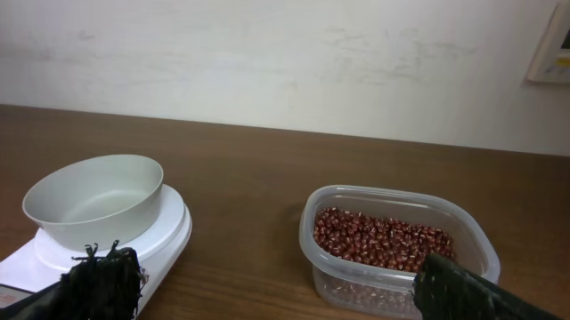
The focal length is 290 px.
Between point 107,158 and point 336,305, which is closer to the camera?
point 336,305

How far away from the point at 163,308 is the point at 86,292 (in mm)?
229

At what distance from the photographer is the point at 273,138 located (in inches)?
23.50

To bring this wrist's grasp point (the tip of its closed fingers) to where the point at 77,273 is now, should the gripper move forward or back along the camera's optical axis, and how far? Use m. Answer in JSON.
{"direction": "back", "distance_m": 0.023}

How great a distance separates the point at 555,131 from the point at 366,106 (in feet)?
1.163

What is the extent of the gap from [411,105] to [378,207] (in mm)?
339

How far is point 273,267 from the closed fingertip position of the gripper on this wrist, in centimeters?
22.8

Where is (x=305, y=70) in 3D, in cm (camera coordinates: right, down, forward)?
(4.6, -17.6, 57.2)

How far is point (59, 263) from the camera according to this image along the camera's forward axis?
0.265 metres

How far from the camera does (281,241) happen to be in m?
0.342

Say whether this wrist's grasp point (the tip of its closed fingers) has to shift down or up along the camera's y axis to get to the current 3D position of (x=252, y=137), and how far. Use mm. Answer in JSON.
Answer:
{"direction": "up", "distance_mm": 81}

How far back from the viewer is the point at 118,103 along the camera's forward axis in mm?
681

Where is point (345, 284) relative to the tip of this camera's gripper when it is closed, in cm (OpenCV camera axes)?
(5.3, 7.1, 14.8)

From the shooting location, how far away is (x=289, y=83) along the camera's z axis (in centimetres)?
59.0

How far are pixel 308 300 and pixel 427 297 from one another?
20.8 cm

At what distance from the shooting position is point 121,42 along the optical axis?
61.0 centimetres

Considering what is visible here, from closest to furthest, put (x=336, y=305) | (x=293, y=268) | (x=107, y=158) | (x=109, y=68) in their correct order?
(x=336, y=305), (x=293, y=268), (x=107, y=158), (x=109, y=68)

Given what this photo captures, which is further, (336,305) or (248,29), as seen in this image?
(248,29)

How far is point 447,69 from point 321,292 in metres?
0.470

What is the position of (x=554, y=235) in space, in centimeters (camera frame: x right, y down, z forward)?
(34.6, 9.6, 36.4)

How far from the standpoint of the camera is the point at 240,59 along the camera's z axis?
58.4 centimetres

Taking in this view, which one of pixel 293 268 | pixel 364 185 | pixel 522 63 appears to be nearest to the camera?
pixel 293 268

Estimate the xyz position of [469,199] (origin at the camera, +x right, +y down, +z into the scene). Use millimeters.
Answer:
(278, 59, 426)

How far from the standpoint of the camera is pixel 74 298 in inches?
2.59

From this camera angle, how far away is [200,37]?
22.73 inches

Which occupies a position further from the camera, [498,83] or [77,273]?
[498,83]

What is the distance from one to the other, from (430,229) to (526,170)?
1.178 feet
